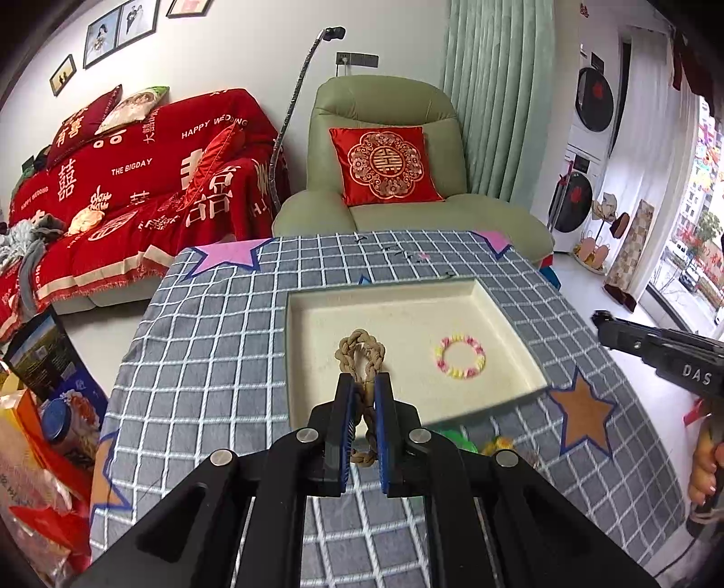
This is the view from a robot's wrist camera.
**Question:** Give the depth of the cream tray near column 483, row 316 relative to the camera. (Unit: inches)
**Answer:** 16 inches or so.

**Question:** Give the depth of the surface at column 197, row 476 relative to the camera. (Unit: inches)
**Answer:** 2 inches or so.

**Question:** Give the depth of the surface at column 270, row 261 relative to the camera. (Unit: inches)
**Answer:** 19 inches or so.

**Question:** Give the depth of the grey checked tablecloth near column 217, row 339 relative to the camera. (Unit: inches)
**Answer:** 13 inches or so.

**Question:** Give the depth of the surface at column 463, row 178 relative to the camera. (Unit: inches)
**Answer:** 49 inches or so.

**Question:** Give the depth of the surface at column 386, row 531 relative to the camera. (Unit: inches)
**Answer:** 7 inches or so.

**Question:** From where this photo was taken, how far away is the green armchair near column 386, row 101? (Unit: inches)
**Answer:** About 41 inches.

